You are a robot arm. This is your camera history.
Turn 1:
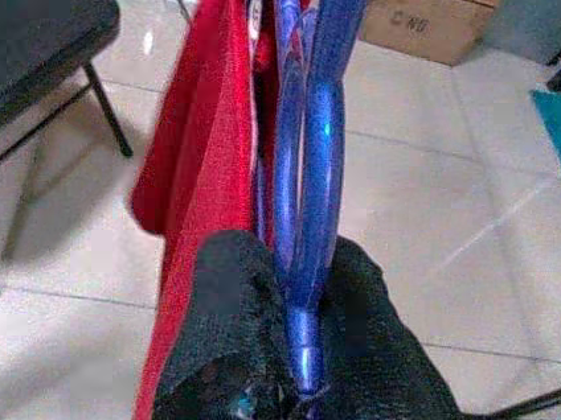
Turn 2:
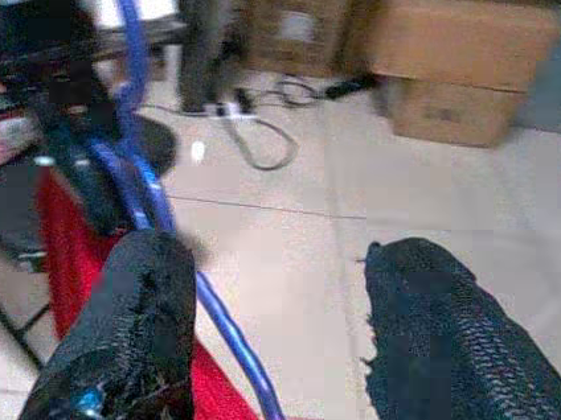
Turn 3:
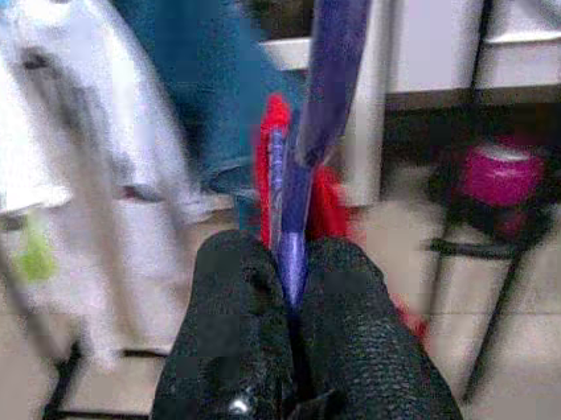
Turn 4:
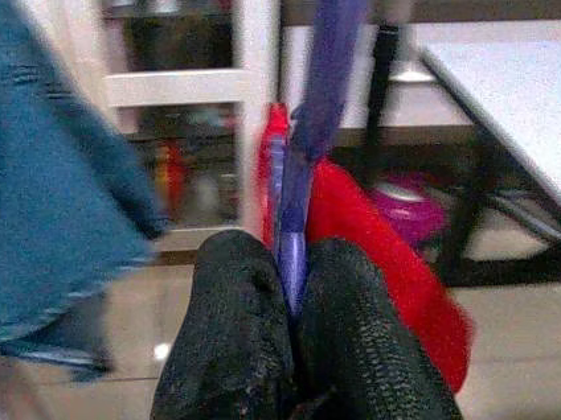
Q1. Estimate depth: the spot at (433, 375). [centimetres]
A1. 6.4 cm

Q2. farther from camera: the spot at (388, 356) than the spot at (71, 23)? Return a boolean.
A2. false

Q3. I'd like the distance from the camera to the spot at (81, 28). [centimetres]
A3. 89.3 cm

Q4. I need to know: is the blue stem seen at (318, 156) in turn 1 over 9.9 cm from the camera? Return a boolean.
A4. false

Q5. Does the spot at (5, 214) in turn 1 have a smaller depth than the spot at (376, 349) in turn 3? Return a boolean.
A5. false

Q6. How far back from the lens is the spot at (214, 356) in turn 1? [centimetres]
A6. 6.2 cm

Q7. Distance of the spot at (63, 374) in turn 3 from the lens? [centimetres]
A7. 96.1 cm

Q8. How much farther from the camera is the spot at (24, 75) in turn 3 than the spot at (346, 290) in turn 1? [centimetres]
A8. 45.3 cm

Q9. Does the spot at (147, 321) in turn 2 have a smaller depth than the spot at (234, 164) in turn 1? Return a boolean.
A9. true

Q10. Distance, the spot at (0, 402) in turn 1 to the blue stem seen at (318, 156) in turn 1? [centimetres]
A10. 90.1 cm

